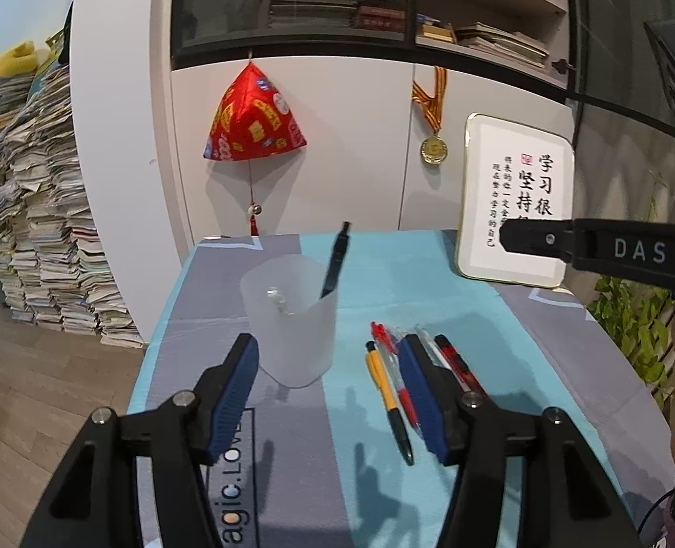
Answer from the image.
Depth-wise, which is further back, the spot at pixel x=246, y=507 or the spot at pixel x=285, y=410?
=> the spot at pixel x=285, y=410
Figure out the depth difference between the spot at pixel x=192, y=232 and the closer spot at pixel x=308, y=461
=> 49.0 cm
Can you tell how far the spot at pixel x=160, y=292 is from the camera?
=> 70.8 cm
